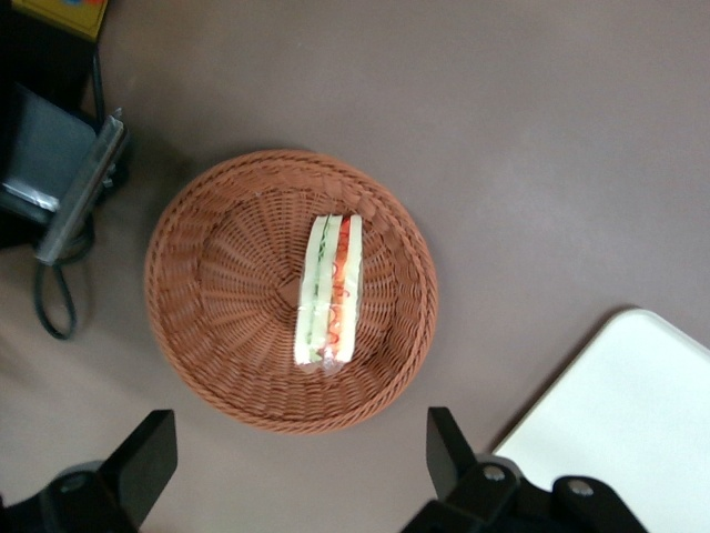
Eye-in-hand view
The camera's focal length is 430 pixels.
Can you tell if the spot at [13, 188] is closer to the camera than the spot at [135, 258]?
Yes.

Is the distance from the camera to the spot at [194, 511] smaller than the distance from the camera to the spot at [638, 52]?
No.

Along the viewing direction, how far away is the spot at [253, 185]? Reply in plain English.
From the lens, the spot at [253, 185] is about 16.9 inches away.

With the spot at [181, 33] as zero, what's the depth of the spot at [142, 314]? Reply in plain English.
The additional distance from the camera to the spot at [142, 314], beyond the spot at [181, 33], is 3.1 inches.

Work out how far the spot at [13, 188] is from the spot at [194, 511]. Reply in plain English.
Going straight from the spot at [13, 188] to the spot at [194, 511] covers 17.5 inches.

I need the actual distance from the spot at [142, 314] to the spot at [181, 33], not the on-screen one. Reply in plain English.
Taking depth into account, the spot at [142, 314] and the spot at [181, 33] are 12.1 inches apart.

